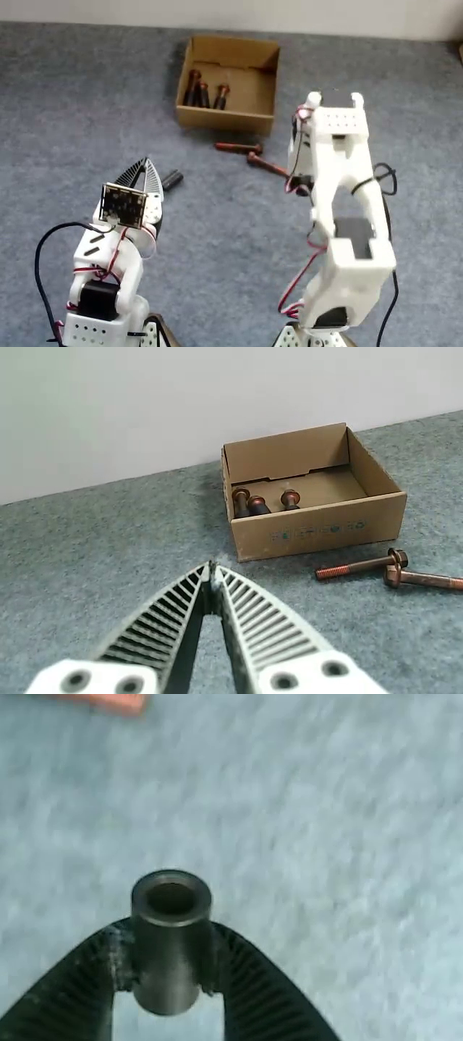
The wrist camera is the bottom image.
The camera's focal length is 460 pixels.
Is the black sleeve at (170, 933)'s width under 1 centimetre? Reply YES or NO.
NO.

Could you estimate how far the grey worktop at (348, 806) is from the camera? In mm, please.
The camera is 166 millimetres from the grey worktop at (348, 806).

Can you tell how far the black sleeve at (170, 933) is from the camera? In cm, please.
Approximately 9.7 centimetres.

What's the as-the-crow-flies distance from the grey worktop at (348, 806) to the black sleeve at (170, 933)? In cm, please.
It comes to 9.7 centimetres.

